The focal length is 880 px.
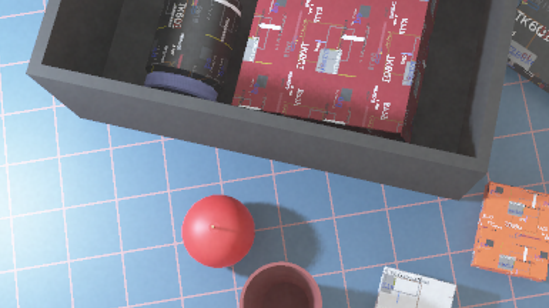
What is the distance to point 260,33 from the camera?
34.19 inches

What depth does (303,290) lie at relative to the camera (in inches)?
34.60

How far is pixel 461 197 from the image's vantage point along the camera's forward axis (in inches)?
34.08

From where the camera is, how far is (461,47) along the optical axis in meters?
0.916

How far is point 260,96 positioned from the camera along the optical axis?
853 mm

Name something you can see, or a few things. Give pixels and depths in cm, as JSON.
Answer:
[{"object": "cup", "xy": [280, 304], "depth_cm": 87.8}, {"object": "box", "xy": [345, 16], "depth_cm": 84.9}]
